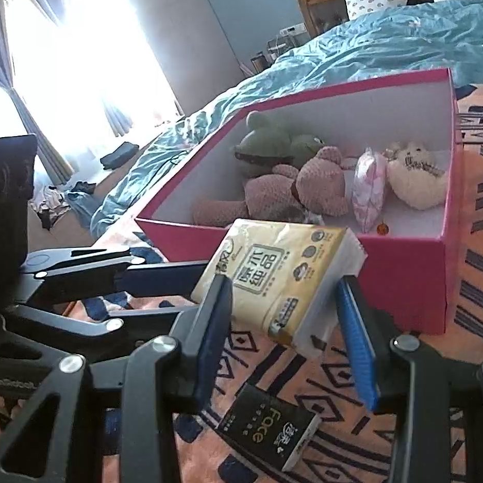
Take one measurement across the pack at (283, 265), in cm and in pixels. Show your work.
Physical span ≈ 4.9 cm
Edge pixels: (253, 330), (304, 224)
Apparent span = √((304 - 253)² + (330 - 224)²) = 118 px
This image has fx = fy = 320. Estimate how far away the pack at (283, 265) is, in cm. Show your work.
Distance from the camera = focal length · physical span / apparent span = 320 · 4.9 / 118 = 13.3 cm
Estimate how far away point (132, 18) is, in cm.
209.0
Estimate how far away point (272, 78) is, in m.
1.466
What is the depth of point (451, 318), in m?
0.203
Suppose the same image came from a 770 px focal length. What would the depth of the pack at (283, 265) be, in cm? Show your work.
Distance from the camera = focal length · physical span / apparent span = 770 · 4.9 / 118 = 32.0 cm
